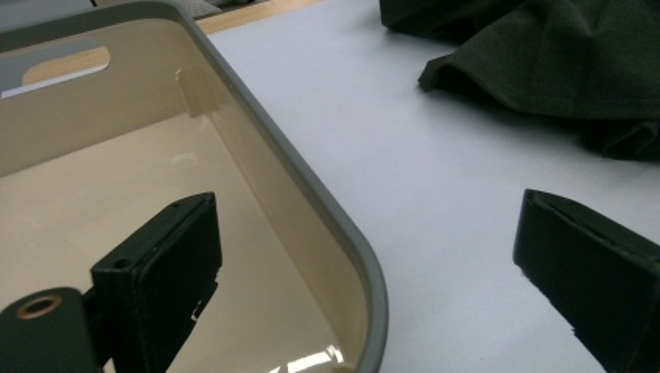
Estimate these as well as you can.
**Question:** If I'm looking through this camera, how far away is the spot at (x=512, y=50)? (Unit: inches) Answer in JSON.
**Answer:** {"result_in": 9.5}

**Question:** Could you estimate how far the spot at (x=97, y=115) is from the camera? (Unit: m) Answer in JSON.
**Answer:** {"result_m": 0.249}

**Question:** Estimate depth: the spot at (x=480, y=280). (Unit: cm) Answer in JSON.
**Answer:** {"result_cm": 17.8}

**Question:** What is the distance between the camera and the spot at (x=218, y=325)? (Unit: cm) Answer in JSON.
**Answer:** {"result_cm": 16.8}

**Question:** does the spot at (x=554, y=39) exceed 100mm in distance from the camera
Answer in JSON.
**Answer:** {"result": true}

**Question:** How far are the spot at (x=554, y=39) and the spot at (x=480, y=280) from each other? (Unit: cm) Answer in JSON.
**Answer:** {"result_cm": 16.0}

